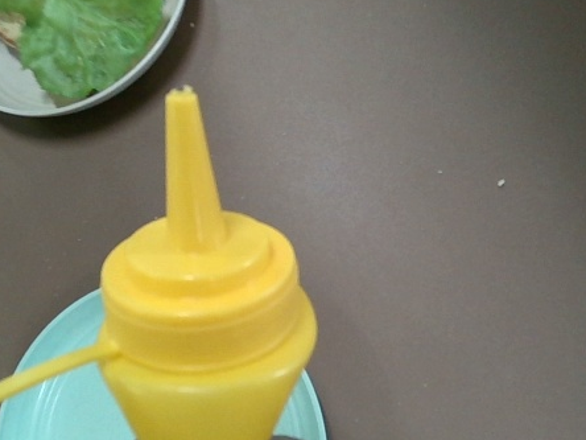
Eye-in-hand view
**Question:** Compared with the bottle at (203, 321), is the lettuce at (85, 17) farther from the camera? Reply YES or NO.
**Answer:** YES

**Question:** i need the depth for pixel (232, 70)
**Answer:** 14.1 inches

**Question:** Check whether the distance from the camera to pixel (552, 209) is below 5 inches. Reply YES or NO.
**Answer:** NO

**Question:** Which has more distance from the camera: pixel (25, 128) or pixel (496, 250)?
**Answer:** Pixel (25, 128)

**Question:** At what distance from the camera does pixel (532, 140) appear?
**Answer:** 12.4 inches

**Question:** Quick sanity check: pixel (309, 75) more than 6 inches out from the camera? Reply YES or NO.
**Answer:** YES

